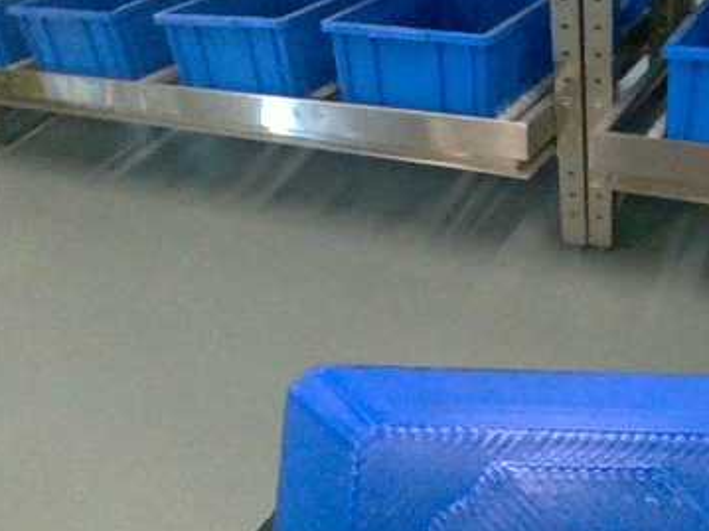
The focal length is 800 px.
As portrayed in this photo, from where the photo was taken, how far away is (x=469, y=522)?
6.3 centimetres

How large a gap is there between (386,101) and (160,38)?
2.436 feet

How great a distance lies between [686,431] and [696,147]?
1.306 m

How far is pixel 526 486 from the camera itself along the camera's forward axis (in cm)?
6.4

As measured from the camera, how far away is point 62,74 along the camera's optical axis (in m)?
2.116

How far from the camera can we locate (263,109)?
5.737ft

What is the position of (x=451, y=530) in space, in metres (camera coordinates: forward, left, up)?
(0.063, -0.008, -0.022)

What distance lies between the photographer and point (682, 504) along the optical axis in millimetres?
62

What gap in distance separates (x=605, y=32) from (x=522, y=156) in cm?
25.4

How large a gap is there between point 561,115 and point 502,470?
151.5 cm

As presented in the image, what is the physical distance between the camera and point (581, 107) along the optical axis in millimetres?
1474

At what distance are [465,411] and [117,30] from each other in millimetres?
2056

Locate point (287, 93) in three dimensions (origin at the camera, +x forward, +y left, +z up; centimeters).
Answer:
(174.9, 13.9, 36.4)

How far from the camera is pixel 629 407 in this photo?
66 millimetres

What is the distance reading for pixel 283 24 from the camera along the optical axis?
1665mm

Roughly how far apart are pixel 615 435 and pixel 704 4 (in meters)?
1.537

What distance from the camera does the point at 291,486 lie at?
7.0cm

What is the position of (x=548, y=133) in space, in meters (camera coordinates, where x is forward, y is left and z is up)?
(1.493, -0.365, 0.250)
